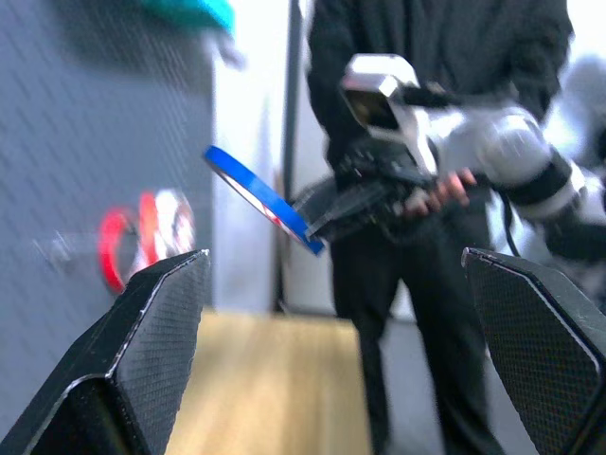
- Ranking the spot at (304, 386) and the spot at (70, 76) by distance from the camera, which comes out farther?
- The spot at (304, 386).
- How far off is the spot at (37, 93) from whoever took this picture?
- Roughly 302 millimetres.
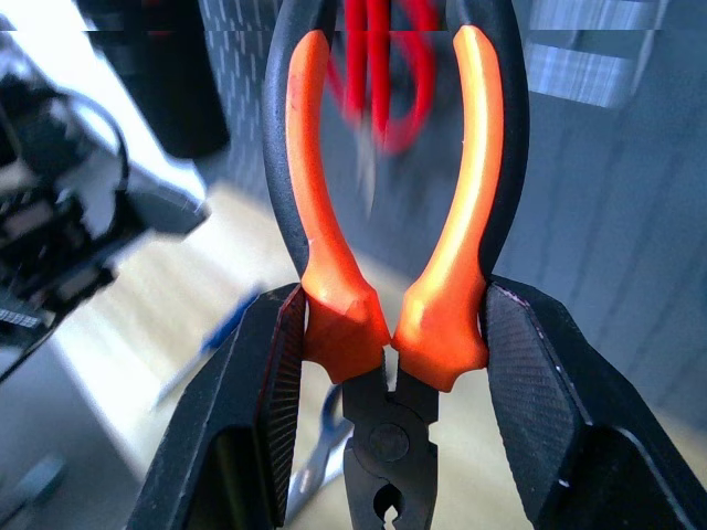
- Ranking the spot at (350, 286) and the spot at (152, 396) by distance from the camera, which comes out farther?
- The spot at (152, 396).
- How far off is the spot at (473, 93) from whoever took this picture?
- Roughly 91 millimetres.
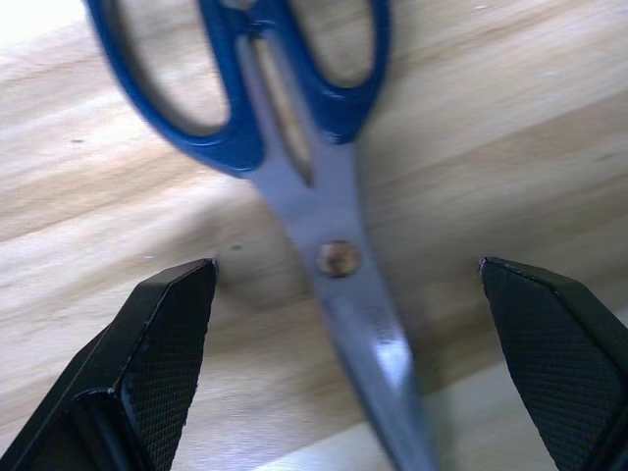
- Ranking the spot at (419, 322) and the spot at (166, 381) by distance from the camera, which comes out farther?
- The spot at (419, 322).
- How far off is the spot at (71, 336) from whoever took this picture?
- Roughly 106 millimetres.
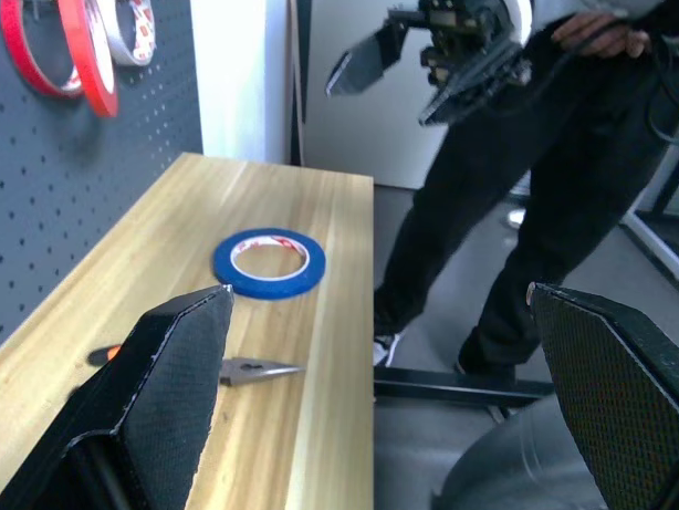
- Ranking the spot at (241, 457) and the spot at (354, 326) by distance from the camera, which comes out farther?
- The spot at (354, 326).
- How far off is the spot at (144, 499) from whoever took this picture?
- Roughly 62 millimetres.
